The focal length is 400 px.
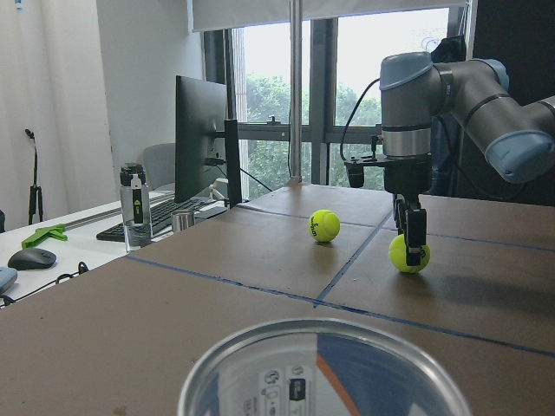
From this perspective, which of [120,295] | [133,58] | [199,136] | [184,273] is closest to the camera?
[120,295]

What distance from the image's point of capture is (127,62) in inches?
89.33

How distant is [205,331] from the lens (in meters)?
0.523

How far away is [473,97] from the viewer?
0.575 metres

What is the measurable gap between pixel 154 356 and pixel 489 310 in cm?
45.3

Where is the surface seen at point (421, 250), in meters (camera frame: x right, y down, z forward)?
(0.229, 0.065, 0.642)

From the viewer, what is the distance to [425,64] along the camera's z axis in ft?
1.871

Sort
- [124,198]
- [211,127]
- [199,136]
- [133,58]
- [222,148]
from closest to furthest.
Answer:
[124,198] → [199,136] → [211,127] → [222,148] → [133,58]

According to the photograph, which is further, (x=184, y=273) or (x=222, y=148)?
(x=222, y=148)

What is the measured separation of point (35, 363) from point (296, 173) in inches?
41.51

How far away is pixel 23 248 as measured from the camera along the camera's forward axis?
1.081 metres

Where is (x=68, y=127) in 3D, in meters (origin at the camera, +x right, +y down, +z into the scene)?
(-1.205, -0.475, 2.314)

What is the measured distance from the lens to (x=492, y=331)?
1.694 ft

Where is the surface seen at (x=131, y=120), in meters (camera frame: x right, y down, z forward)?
(-0.845, -0.522, 2.328)

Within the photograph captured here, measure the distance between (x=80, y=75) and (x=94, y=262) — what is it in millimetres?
1600

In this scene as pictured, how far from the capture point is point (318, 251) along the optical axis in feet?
2.609

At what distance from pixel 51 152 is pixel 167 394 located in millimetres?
2372

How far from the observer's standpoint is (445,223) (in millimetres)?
978

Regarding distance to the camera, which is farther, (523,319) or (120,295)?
(120,295)

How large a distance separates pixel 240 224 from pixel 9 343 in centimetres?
54.9

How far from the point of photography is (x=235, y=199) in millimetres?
1280

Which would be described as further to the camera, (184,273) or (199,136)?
(199,136)

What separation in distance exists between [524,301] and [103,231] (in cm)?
107.1
